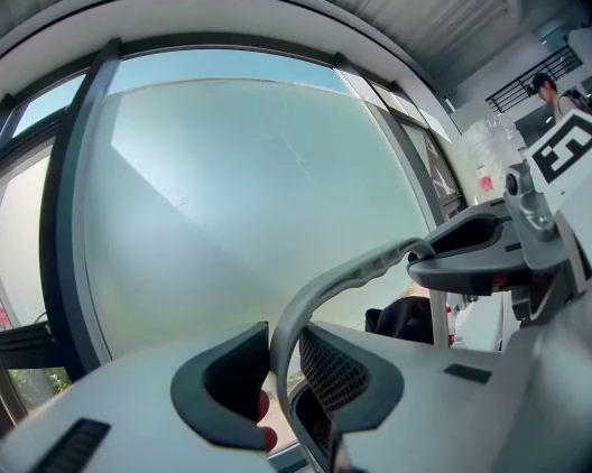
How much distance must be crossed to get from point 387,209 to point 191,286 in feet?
2.90

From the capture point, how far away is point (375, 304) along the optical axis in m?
0.63

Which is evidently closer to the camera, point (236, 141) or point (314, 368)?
point (314, 368)

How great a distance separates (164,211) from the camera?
1.307ft

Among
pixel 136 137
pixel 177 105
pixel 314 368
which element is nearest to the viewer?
pixel 314 368

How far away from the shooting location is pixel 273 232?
1.712 ft

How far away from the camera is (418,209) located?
960 millimetres

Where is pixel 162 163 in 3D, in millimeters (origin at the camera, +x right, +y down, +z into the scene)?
(-419, -237, 417)

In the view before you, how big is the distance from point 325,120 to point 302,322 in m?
0.95

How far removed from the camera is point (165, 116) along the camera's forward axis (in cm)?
44.5

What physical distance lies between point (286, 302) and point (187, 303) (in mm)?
279

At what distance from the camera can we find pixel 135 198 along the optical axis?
0.36 metres

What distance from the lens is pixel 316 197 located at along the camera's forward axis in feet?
2.05

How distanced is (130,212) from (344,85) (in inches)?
61.57

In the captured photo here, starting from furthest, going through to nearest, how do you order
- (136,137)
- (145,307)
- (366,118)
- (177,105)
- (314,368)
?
(366,118)
(177,105)
(136,137)
(145,307)
(314,368)

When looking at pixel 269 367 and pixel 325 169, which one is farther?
pixel 325 169

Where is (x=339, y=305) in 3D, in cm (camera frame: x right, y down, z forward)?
(15.2, 23.8, 56.0)

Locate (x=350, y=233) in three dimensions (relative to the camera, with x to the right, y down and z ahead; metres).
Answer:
(0.213, -0.011, 0.655)

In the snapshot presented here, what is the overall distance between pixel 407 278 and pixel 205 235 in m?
0.89

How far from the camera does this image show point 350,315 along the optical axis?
0.57m

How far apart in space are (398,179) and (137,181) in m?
1.24

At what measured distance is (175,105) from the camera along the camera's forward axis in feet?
1.54

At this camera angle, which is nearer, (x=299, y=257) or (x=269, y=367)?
(x=269, y=367)
